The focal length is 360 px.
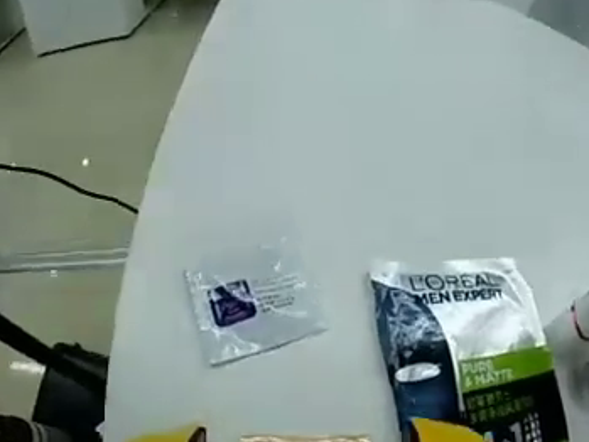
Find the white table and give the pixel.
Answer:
[416,108]

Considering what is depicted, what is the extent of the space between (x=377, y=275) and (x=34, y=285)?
1.177 metres

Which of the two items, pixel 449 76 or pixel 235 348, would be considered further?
pixel 449 76

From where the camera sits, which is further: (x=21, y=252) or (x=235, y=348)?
(x=21, y=252)

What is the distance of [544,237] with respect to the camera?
23.0 centimetres

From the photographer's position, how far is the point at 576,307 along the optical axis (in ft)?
0.520

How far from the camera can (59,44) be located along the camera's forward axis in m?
1.839

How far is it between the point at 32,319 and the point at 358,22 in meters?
1.149

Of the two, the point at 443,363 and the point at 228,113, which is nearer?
the point at 443,363

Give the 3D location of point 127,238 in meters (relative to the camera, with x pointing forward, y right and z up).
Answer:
(1.066, -0.541, -0.046)

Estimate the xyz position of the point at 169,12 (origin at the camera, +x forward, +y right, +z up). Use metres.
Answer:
(2.245, -0.927, 1.602)

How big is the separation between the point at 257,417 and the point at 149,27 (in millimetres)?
2597

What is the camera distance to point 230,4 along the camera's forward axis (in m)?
0.453

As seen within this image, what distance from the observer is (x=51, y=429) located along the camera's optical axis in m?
0.561

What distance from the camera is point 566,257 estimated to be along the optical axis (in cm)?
22.0

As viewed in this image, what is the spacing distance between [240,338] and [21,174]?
1601 millimetres

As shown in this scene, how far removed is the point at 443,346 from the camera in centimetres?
17.1

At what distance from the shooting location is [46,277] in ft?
3.134
